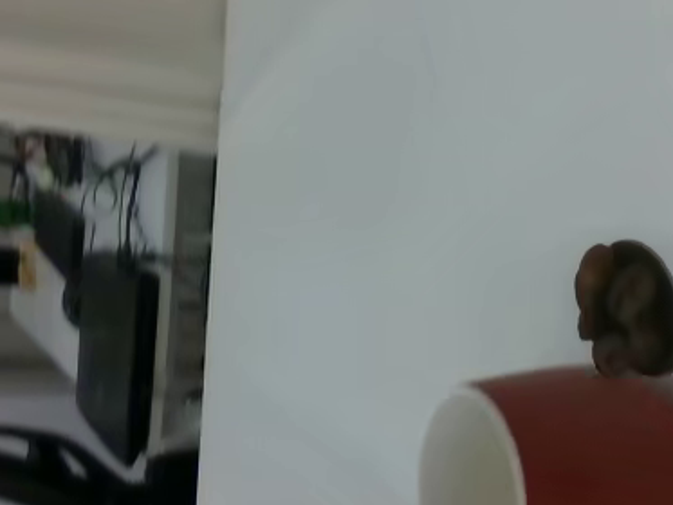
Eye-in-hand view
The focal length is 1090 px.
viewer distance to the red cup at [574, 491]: 13.7 inches
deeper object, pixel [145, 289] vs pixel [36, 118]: Pixel [145, 289]
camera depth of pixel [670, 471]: 14.4 inches
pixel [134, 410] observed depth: 53.5 inches
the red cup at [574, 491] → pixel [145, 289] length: 41.5 inches
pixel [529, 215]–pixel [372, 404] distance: 7.5 inches
